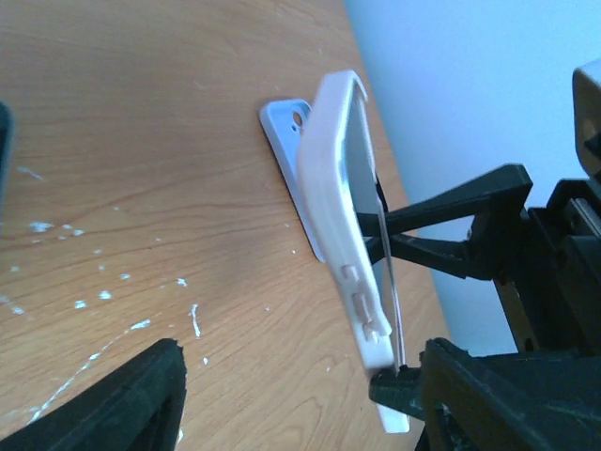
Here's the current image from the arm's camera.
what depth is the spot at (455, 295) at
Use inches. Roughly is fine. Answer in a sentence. The camera is separated from the spot at (455, 295) by 24 in.
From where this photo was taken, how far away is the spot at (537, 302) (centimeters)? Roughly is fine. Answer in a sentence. The z-distance from the camera to the spot at (537, 302) is 17 cm.
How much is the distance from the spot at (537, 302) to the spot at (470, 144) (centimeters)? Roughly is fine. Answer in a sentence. As the crow flies, the spot at (537, 302) to the spot at (470, 144) is 43 cm.
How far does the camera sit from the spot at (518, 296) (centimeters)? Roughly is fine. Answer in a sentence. The spot at (518, 296) is at a depth of 17 cm.
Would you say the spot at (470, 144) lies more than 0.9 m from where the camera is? Nope
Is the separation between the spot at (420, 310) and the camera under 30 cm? Nope
